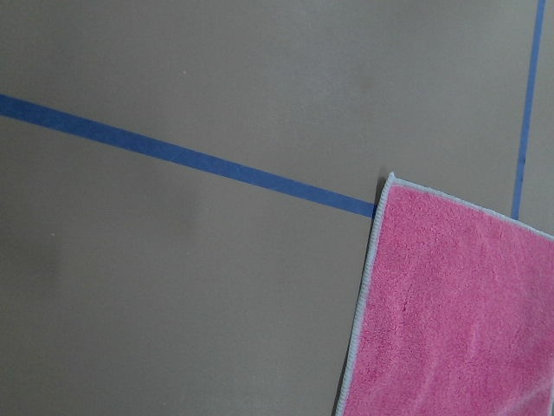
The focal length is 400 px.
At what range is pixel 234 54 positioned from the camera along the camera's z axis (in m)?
0.247

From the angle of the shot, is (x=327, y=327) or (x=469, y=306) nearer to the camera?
(x=327, y=327)

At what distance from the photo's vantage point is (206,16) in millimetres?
239

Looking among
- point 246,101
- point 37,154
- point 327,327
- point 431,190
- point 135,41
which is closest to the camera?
point 37,154

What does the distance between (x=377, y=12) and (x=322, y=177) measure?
13.2 cm

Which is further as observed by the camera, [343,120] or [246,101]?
[343,120]

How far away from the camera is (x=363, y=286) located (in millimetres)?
284

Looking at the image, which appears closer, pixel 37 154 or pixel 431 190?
pixel 37 154

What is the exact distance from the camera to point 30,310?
7.87 inches

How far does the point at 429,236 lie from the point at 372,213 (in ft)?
0.177

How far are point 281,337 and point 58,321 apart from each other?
12.9 cm

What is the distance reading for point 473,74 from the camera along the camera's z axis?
1.104 ft

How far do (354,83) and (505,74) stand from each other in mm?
166

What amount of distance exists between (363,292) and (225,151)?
0.451ft

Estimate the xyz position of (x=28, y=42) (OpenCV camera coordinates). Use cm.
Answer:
(-12.5, -8.4, 20.0)

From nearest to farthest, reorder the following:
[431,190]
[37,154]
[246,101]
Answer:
[37,154] < [246,101] < [431,190]

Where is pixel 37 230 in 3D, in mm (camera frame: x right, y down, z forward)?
(-120, 11, 202)

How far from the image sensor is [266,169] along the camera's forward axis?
10.05 inches

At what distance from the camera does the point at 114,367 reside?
8.51 inches

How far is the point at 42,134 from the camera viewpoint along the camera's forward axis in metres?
0.203

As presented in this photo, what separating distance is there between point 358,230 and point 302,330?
0.260 ft

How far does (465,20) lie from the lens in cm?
33.3

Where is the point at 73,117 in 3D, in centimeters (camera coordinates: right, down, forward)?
(-10.6, -4.8, 20.9)
